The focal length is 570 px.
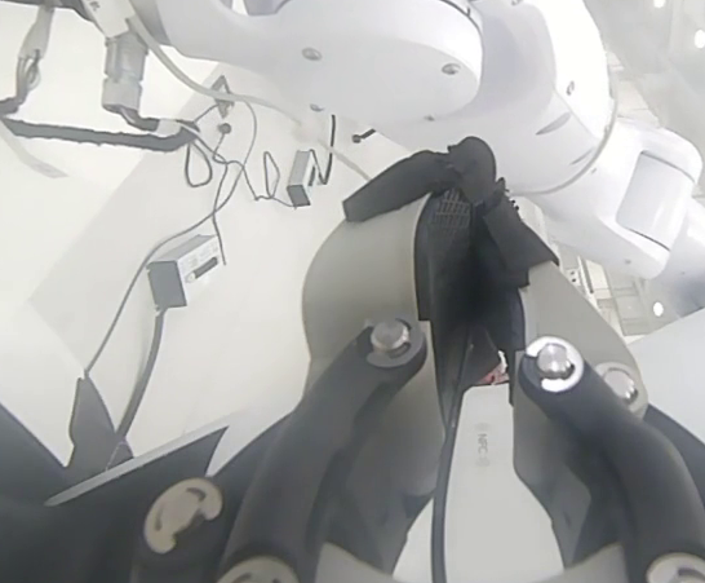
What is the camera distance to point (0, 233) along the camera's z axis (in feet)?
1.295

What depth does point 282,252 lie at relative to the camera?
2553 mm

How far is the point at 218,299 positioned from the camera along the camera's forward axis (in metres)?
2.088

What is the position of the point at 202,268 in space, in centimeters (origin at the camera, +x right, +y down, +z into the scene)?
(-43.7, -9.5, 199.6)

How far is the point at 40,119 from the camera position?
0.421 meters

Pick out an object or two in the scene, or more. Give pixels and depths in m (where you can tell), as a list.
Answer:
- crumpled black wad [473,175]: 0.125 m
- thin black strip [444,464]

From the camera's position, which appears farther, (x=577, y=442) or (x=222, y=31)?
(x=222, y=31)

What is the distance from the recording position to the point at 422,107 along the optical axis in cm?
21.3

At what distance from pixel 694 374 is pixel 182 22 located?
17.24 inches

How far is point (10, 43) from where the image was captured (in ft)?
1.307

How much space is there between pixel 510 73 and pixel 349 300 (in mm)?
149

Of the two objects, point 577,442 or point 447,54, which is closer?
point 577,442

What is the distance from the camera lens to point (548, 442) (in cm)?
8.6

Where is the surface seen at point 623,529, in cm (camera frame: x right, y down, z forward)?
(3.3, 2.8, 6.8)

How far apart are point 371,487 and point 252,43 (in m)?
0.156

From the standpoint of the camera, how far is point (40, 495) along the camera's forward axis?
16.58 inches

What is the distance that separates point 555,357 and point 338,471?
0.117ft
